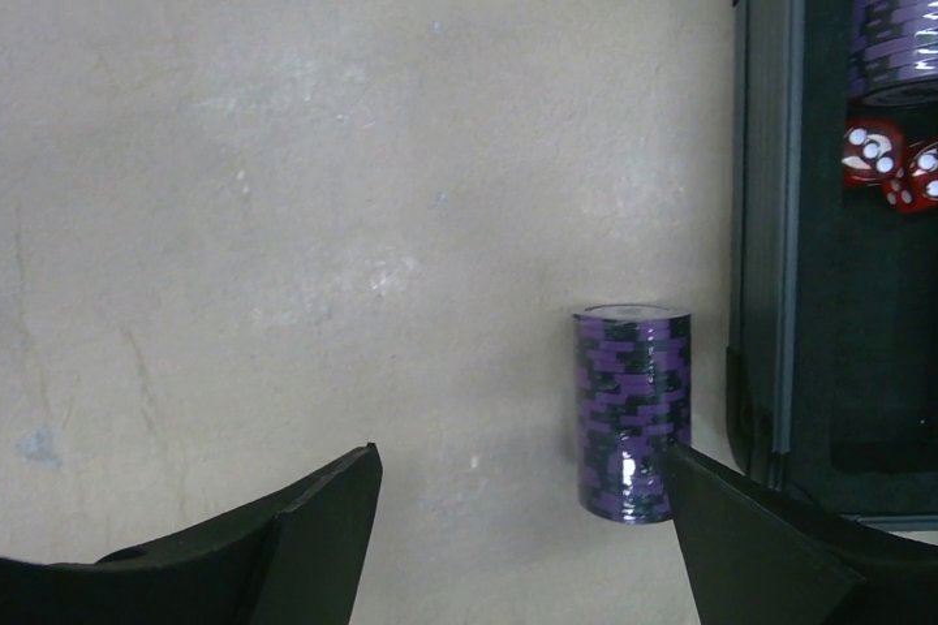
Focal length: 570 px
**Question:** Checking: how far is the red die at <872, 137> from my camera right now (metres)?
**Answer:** 0.153

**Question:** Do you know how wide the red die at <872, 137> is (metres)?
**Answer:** 0.016

